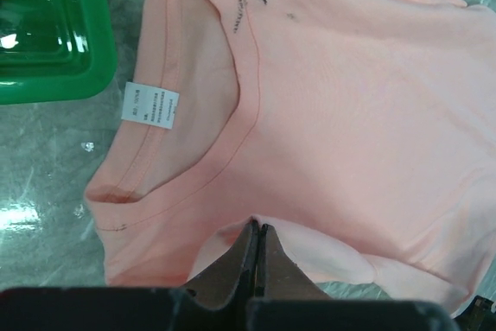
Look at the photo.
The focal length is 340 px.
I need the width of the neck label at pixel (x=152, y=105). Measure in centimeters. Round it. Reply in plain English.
The width of the neck label at pixel (x=152, y=105) is 3 centimeters.
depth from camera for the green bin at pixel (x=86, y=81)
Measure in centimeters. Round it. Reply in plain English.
The green bin at pixel (x=86, y=81) sits 15 centimeters from the camera.
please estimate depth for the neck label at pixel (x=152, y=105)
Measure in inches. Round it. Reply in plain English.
Seen from the camera, the neck label at pixel (x=152, y=105) lies at a depth of 9 inches.
